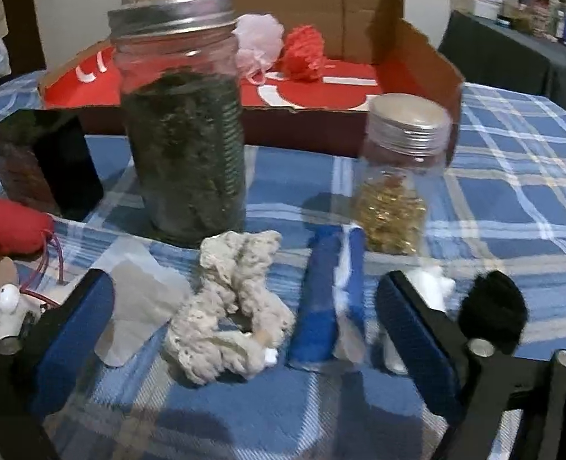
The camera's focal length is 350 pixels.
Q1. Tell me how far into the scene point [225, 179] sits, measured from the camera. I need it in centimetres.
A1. 16.1 cm

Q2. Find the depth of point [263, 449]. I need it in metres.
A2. 0.111 m

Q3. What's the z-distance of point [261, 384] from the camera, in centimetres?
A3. 13.1 cm

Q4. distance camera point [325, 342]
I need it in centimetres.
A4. 13.5 cm

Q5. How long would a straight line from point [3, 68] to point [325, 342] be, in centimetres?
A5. 145.3 cm

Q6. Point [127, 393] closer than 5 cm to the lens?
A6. no

